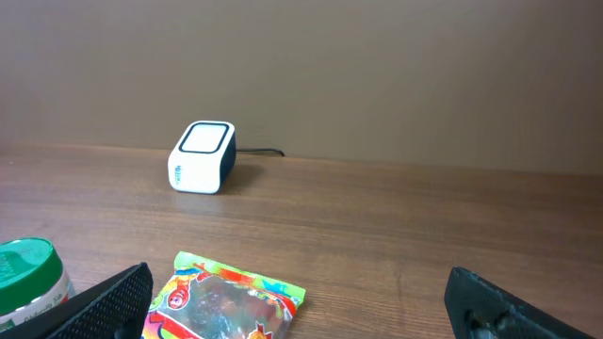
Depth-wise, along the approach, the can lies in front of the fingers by 104 mm.
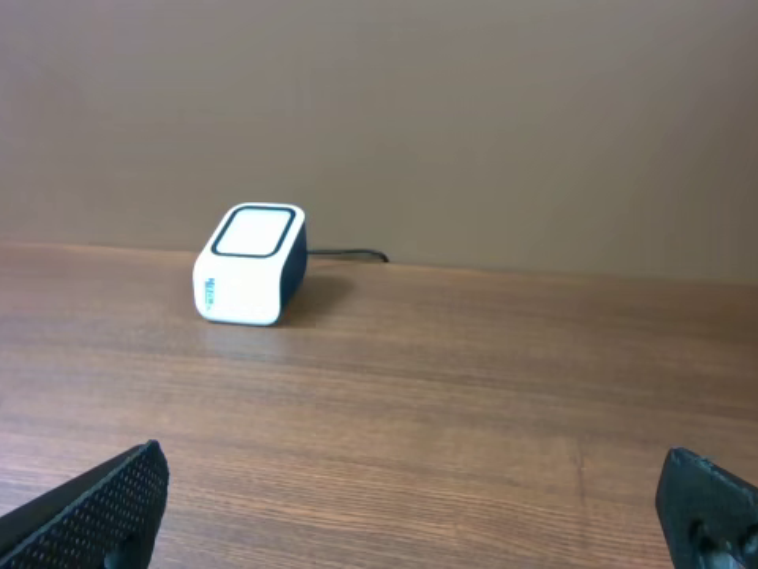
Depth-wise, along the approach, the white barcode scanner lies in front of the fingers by 384 mm.
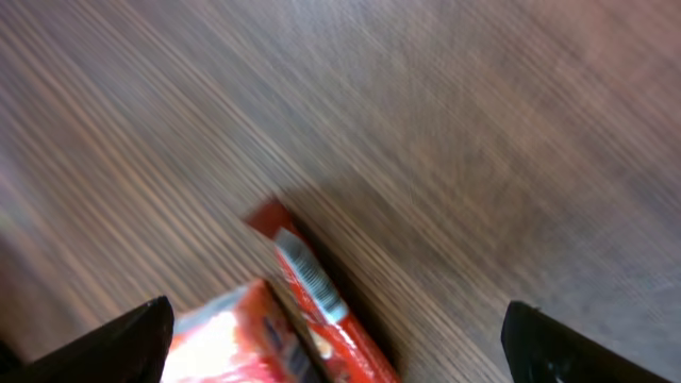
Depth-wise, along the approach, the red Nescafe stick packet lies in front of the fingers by 16 mm.
